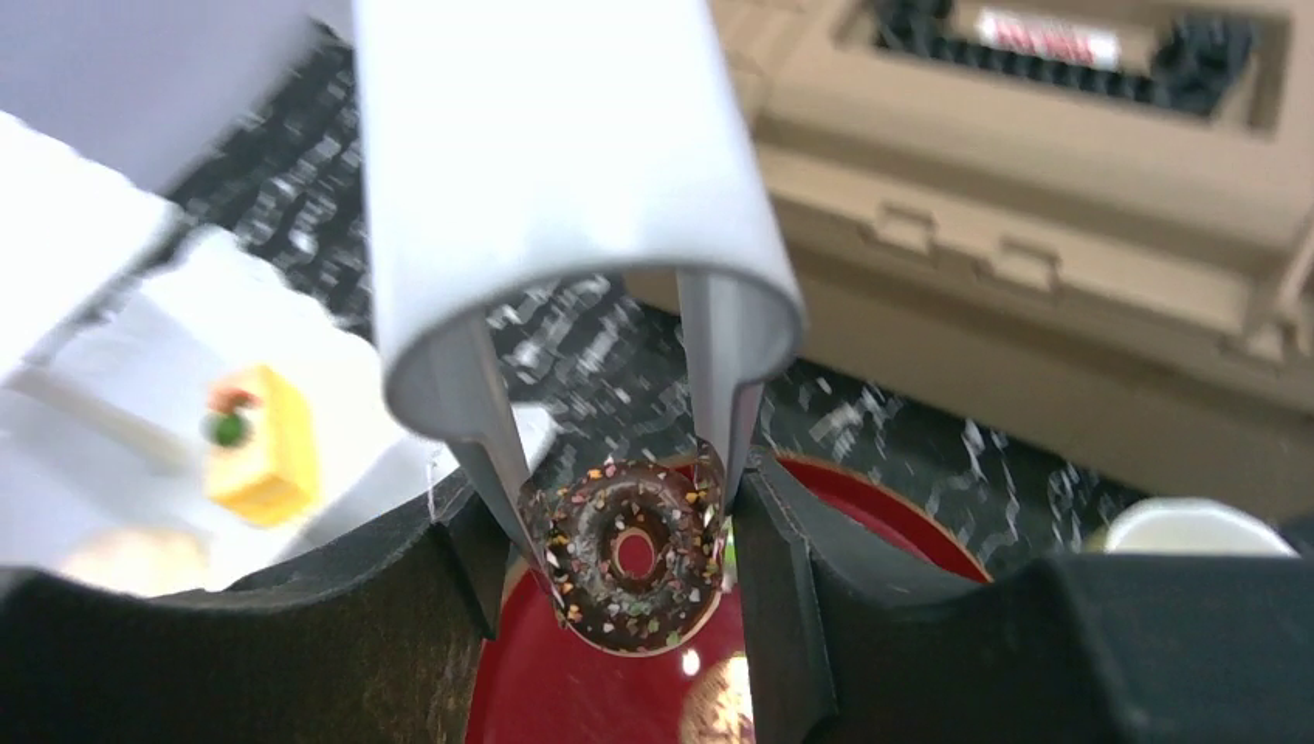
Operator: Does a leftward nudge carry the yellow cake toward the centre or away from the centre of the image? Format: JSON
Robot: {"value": "away from the centre"}
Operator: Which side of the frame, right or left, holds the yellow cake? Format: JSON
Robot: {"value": "left"}
